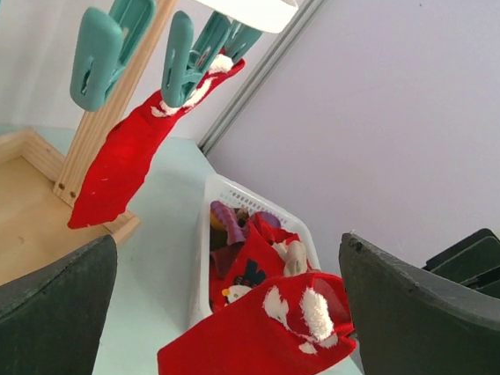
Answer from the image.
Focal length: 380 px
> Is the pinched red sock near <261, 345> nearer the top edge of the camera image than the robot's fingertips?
no
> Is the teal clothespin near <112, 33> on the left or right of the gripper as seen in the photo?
left
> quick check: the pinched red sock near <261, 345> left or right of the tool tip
right
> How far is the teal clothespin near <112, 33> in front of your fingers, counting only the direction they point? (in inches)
1.6 in
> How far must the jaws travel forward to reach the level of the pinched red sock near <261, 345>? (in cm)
1.2 cm
